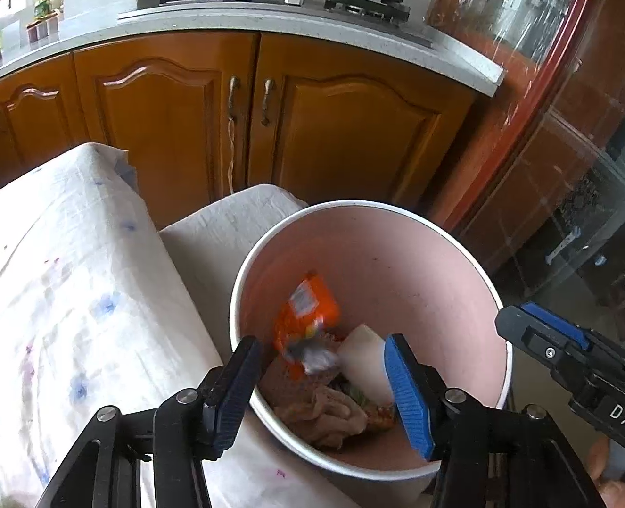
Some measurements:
spatial distance the pink bin at 429,259 to the orange snack wrapper at 306,320:
12 cm.
Euclidean the spot at 209,409–the spot at 363,313:
27 cm.
the spot at 363,313 distance from lens:
32 cm.
the orange snack wrapper at 306,320 camera depth:
25 cm.
